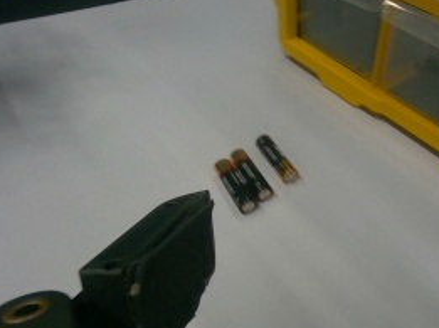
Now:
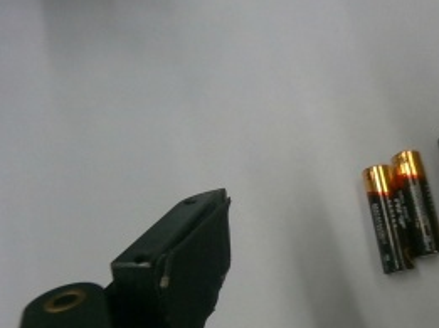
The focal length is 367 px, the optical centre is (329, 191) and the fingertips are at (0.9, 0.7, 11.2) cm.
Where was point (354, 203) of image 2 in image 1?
[212, 184]
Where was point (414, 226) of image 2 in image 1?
[250, 182]
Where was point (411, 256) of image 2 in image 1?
[252, 197]
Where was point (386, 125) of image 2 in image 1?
[221, 143]
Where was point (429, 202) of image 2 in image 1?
[255, 168]
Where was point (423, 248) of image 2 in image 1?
[257, 189]
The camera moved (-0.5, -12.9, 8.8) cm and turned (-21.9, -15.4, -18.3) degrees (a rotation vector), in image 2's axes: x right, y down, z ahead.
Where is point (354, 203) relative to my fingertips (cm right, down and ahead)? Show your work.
Match in image 1: (212, 184)
Lens distortion: small
Corrected for the turn = (212, 184) rotated by (21.9, 15.4, 18.3) degrees = (340, 17)
Disparity in y = 17 − 203 = -186 px
Pixels from centre = 17 − 191 = -174 px
Depth = (focal length × move down − pixels from centre × move ahead) / disparity = (367 × (-12.9) − (-174) × 8.8) / (-186) = (-4734.3 − (-1531.2)) / (-186) = -3203.1 / (-186) = 17.2 cm
Right of the camera = (x − centre x) × depth / focal length = (354 − 329) × 17.2 / 367 = 1.2 cm
Down from the camera = (y − centre y) × depth / focal length = (203 − 191) × 17.2 / 367 = 0.6 cm
Offset = (right, down, depth) − fingertips = (1.2, 0.6, 17.2) − (0.9, 0.7, 11.2) = (0.3, -0.1, 6.0) cm
Would closing now pinch that exact spot? no
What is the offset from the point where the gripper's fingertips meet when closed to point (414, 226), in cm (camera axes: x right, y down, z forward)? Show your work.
Match in image 1: (250, 182)
Lens distortion: small
Corrected for the turn = (250, 182) rotated by (21.9, 15.4, 18.3) degrees = (378, 25)
Disparity in y = 25 − 226 = -201 px
Pixels from centre = 25 − 191 = -166 px
Depth = (focal length × move down − pixels from centre × move ahead) / disparity = (367 × (-12.9) − (-166) × 8.8) / (-201) = (-4734.3 − (-1460.8)) / (-201) = -3273.5 / (-201) = 16.3 cm
Right of the camera = (x − centre x) × depth / focal length = (414 − 329) × 16.3 / 367 = 3.8 cm
Down from the camera = (y − centre y) × depth / focal length = (226 − 191) × 16.3 / 367 = 1.6 cm
Offset = (right, down, depth) − fingertips = (3.8, 1.6, 16.3) − (0.9, 0.7, 11.2) = (2.9, 0.9, 5.1) cm
Would closing now pinch that exact spot? no
